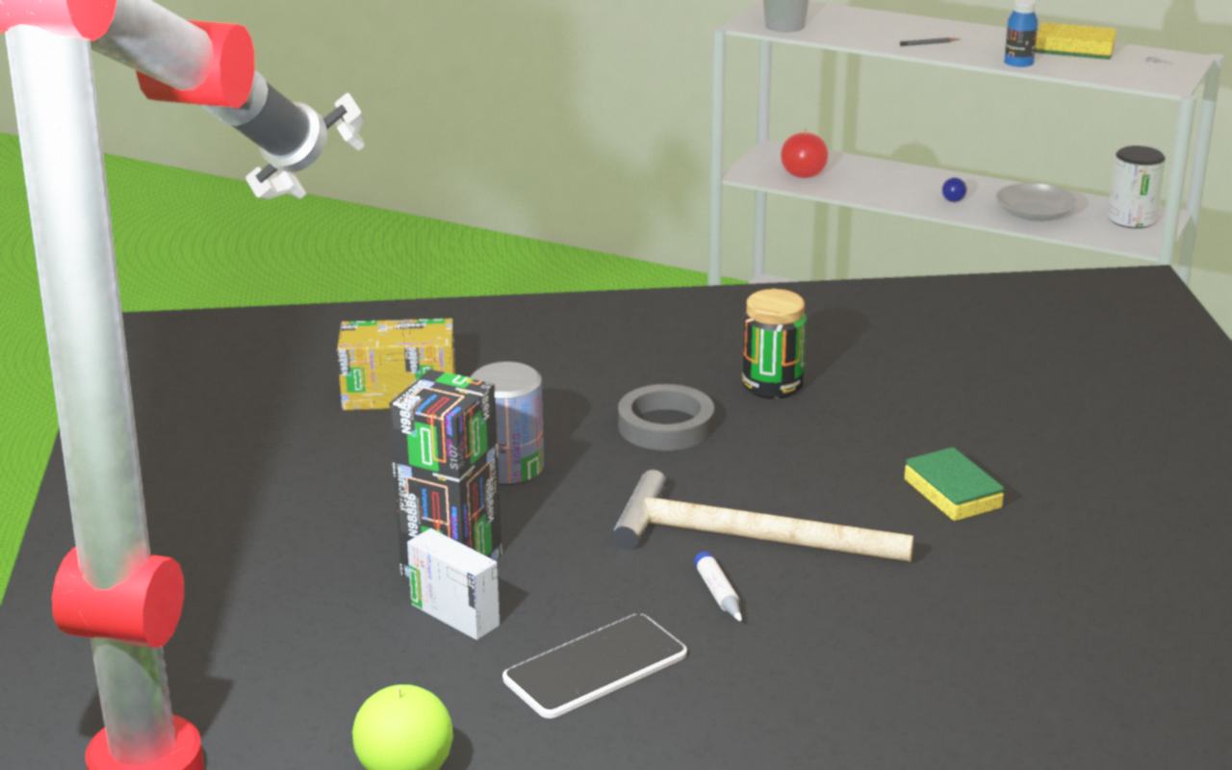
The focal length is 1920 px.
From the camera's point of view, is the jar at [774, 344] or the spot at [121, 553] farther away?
jar at [774, 344]
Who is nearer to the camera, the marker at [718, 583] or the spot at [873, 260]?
marker at [718, 583]
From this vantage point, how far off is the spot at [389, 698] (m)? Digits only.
1.56
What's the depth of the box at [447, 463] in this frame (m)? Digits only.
1.76
